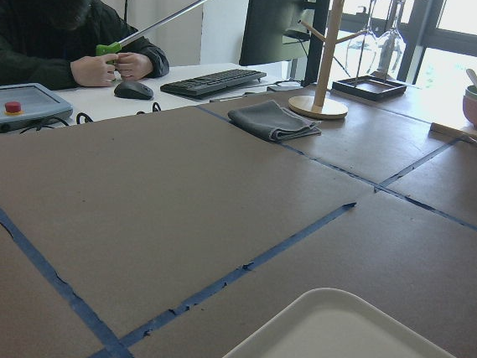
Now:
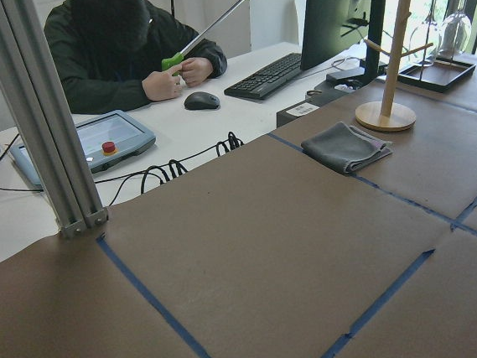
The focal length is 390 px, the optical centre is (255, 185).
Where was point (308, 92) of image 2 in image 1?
[245, 93]
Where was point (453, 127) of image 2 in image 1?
[383, 122]
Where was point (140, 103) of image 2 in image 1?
[65, 84]
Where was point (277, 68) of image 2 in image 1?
[220, 76]
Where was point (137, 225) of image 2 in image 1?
[13, 155]
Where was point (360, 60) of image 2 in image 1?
[301, 81]
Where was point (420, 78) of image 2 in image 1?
[355, 86]
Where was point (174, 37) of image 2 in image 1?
[117, 35]
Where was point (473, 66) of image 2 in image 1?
[404, 86]
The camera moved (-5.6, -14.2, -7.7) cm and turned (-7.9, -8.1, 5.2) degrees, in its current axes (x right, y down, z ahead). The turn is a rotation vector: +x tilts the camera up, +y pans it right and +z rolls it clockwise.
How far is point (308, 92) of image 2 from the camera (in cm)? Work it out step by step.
In image 1: (245, 93)
Lens distortion: small
With the camera's turn undone = (245, 93) rotated by (7.9, 8.1, -5.2) degrees = (290, 32)
Disparity in y = 32 − 92 = -60 px
Pixels from centre = 32 − 185 = -153 px
Depth = (focal length × move down − pixels from centre × move ahead) ÷ disparity = (390 × (-14.2) − (-153) × (-7.7)) ÷ (-60) = (-5538 − 1178.1) ÷ (-60) = -6716.1 ÷ (-60) = 111.9 cm
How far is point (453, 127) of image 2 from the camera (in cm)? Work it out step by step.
In image 1: (383, 122)
Lens distortion: small
With the camera's turn undone = (383, 122) rotated by (7.9, 8.1, -5.2) degrees = (444, 44)
Disparity in y = 44 − 127 = -83 px
Pixels from centre = 44 − 185 = -141 px
Depth = (focal length × move down − pixels from centre × move ahead) ÷ disparity = (390 × (-14.2) − (-141) × (-7.7)) ÷ (-83) = (-5538 − 1085.7) ÷ (-83) = -6623.7 ÷ (-83) = 79.8 cm
